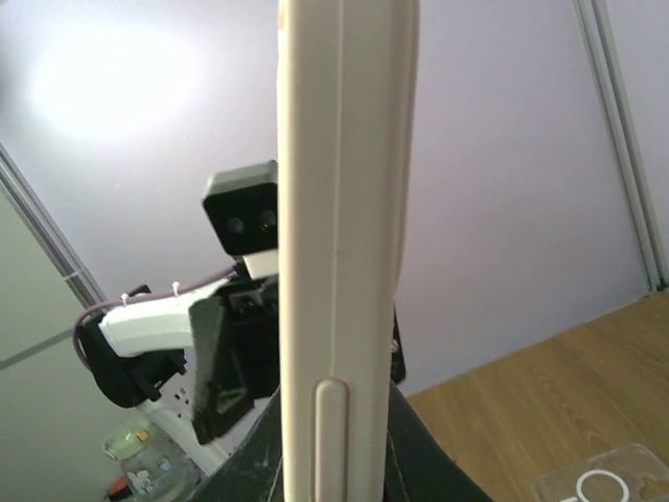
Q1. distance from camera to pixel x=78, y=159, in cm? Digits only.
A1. 72.1

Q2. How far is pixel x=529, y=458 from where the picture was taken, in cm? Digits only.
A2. 57.6

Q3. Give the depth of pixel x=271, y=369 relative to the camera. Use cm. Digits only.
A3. 24.1

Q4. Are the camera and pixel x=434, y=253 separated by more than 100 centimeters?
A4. No

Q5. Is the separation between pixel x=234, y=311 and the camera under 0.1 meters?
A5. No

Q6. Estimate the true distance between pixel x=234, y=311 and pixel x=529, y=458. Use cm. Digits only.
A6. 53.8

